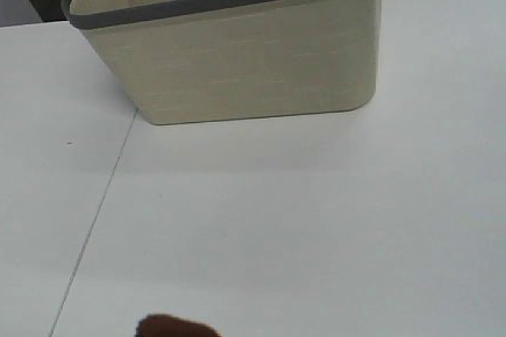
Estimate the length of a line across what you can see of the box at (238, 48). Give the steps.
Physical size ~ 32.7 cm
Opposite edges: (93, 48), (377, 48)
Size in the image = 377 - 93 = 284 px
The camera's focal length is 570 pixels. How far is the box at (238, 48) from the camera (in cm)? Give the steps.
Depth = focal length * physical size / size in the image = 570 * 32.7 / 284 = 65.6 cm
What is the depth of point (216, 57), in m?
0.668
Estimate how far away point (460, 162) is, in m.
0.620
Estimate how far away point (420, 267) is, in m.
0.579
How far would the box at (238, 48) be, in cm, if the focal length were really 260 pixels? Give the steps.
Depth = focal length * physical size / size in the image = 260 * 32.7 / 284 = 29.9 cm
